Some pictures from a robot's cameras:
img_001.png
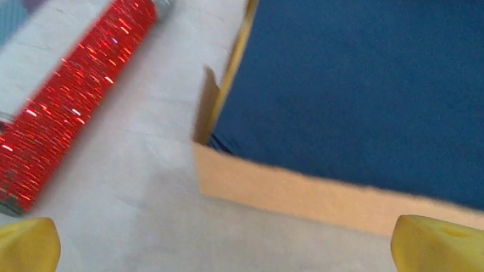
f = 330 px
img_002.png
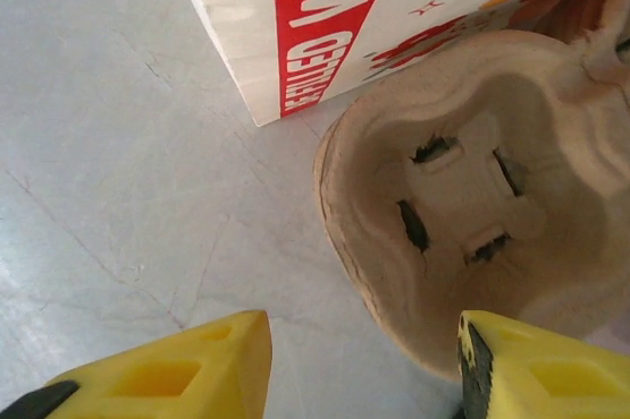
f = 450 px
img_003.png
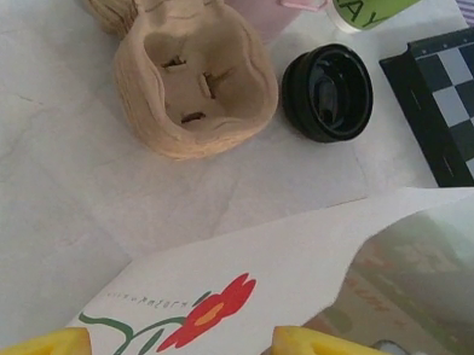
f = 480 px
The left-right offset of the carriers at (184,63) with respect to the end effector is 6 millimetres to the right.
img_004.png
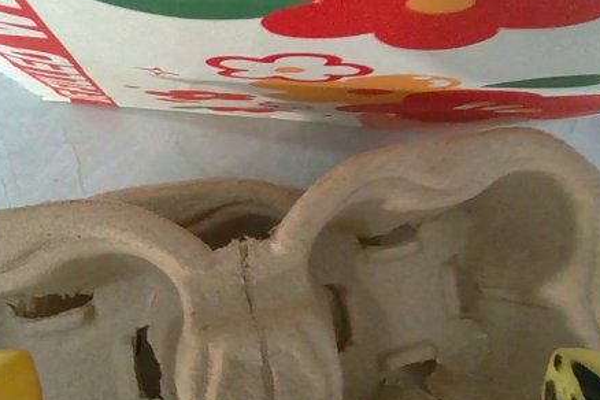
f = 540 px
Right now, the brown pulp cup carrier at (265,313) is 35 millimetres from the gripper tips.
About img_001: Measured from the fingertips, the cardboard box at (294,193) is 82 millimetres away.
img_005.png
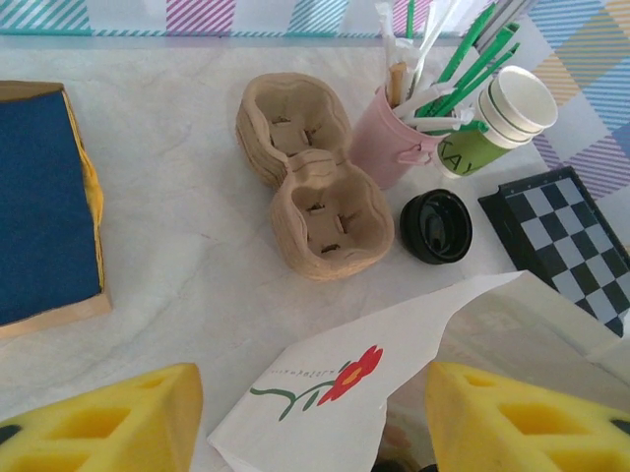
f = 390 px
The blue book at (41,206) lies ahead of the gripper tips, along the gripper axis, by 232 millimetres.
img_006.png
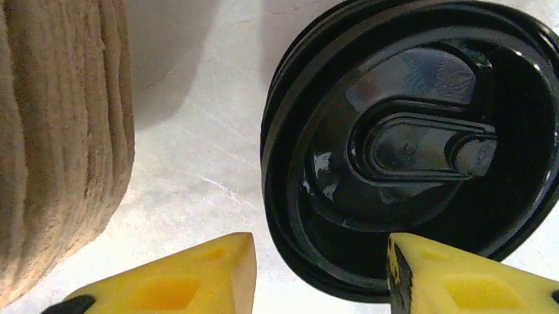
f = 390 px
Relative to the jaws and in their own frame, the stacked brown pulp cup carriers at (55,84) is 53 millimetres to the left, 42 millimetres up and 3 millimetres forward.
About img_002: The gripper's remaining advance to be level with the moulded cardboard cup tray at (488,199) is 94 millimetres.
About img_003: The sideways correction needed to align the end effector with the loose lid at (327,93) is 144 millimetres to the right.
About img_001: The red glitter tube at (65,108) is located 160 millimetres from the end effector's fingertips.
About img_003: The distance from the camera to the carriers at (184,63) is 378 millimetres.
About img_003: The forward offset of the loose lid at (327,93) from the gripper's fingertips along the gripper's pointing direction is 373 millimetres.
